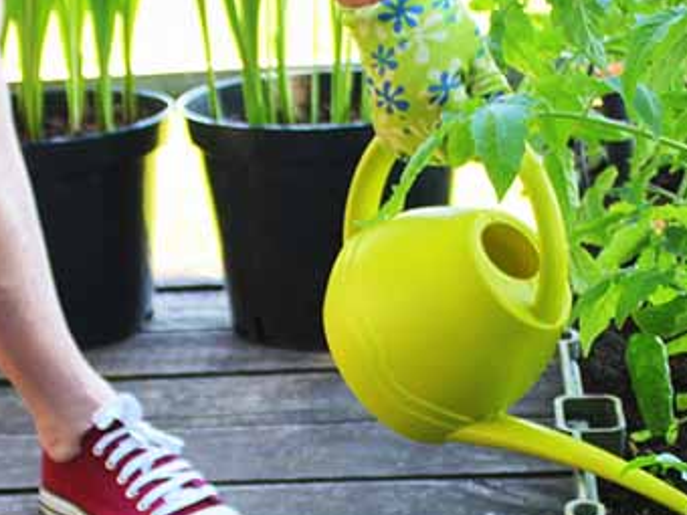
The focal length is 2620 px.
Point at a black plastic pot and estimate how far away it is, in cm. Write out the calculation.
Pixel: (281, 211)
Endpoints: (237, 79), (298, 348)
Apparent size = √((298 − 237)² + (348 − 79)²) = 276 px
Physical size ≈ 33.1 cm
Distance = focal length × physical size ÷ apparent size = 2620 × 33.1 ÷ 276 = 314.2 cm
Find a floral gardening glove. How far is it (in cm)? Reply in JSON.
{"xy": [421, 59], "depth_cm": 220.1}
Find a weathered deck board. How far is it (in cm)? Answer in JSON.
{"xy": [160, 404], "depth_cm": 304.9}
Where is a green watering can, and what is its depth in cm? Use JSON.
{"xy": [459, 324], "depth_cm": 225.3}
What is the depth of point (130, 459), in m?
2.712
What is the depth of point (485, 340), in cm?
226.2
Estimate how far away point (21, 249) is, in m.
2.616
